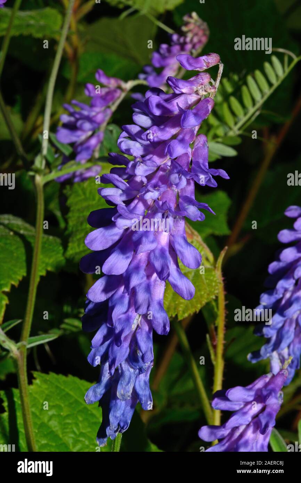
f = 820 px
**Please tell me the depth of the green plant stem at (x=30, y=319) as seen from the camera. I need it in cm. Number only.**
20.3

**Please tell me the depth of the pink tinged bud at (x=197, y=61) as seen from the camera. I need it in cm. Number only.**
16.3

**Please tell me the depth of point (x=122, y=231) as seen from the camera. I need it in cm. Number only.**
16.9

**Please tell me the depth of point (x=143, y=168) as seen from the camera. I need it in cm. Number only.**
16.2

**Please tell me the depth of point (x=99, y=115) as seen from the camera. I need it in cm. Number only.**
24.9

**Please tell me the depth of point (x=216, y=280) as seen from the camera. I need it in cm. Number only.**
21.5

